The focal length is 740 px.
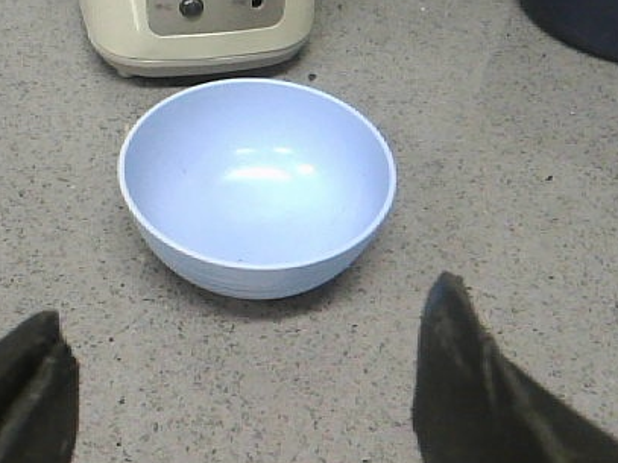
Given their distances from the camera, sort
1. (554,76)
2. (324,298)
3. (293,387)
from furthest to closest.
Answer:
(554,76)
(324,298)
(293,387)

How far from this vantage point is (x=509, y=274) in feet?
1.30

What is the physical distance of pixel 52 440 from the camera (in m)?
0.10

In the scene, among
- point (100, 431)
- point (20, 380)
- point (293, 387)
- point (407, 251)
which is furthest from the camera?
point (407, 251)

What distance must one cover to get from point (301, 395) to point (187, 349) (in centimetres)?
5.7

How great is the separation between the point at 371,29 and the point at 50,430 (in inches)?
19.14

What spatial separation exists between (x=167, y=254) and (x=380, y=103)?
0.21 metres

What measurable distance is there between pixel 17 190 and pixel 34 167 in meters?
0.02

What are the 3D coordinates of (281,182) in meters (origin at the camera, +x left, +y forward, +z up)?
(0.015, 0.414, 0.027)

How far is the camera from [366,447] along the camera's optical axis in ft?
1.06

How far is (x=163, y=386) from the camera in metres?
0.33

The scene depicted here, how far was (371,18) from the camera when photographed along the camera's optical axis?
55.5 cm

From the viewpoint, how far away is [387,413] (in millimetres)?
337

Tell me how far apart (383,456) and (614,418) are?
107 mm

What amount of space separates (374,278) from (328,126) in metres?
0.09

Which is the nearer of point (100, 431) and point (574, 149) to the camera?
point (100, 431)

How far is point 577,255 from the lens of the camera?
41.1 centimetres

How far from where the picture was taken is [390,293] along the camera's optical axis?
382 millimetres

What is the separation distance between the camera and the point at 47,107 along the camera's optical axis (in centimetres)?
45.5

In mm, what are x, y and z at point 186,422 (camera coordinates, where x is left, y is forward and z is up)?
(53, 323, -83)

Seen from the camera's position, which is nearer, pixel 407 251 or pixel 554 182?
pixel 407 251

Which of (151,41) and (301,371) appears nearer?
(301,371)

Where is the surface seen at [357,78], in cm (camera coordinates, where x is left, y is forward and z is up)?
(-3.3, 50.4, 10.4)
